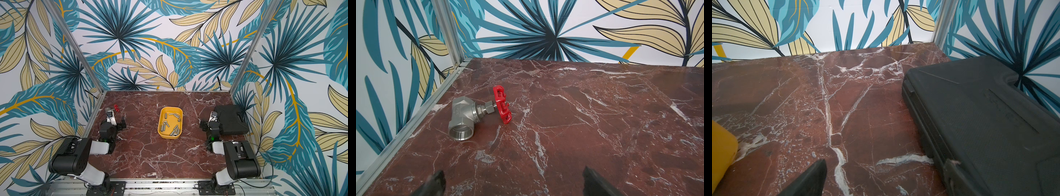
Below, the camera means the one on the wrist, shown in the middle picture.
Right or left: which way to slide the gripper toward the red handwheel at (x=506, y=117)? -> Left
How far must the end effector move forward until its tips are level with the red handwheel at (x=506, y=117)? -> Approximately 12.9 centimeters
